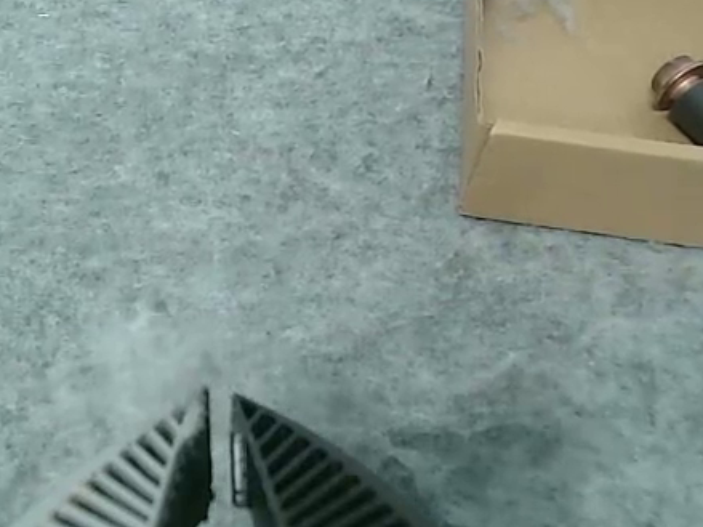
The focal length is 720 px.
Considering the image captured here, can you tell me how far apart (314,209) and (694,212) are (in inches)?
4.28

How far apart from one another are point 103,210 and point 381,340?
9.9cm

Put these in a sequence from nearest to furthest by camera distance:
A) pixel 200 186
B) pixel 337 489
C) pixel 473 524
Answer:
pixel 337 489
pixel 473 524
pixel 200 186

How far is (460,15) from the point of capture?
28.6 centimetres

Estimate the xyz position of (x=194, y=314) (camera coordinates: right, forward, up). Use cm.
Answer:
(-4.5, 20.2, -1.5)

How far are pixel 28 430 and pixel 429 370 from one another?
4.16 inches

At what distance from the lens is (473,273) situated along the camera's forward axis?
213 mm

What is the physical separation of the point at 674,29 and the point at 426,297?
16.6cm

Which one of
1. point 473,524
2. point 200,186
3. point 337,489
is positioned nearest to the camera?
point 337,489

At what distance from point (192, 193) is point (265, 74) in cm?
6.2

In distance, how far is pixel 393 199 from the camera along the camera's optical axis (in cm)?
23.2

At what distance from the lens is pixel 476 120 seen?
21.6 cm

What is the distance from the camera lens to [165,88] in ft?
0.856

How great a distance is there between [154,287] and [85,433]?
48 millimetres

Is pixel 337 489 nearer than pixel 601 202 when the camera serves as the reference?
Yes

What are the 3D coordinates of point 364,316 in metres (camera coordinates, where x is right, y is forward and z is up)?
(0.004, 0.202, -0.015)

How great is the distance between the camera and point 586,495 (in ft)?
0.567

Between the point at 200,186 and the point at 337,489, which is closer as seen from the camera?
the point at 337,489

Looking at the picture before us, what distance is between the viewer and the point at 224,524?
6.67 inches

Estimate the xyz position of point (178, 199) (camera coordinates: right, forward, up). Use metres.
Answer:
(-0.056, 0.229, 0.021)

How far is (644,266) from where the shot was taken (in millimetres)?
213

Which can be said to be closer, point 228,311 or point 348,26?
point 228,311

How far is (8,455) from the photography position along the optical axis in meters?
0.175
